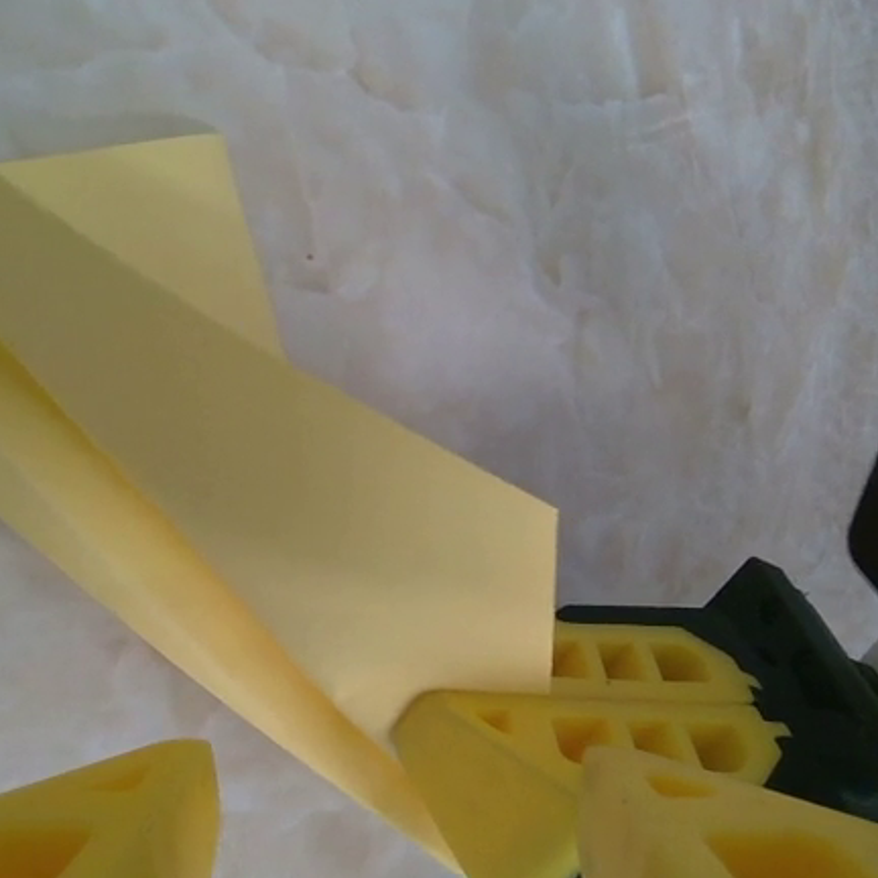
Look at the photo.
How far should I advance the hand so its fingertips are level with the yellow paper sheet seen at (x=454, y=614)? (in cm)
3.4 cm
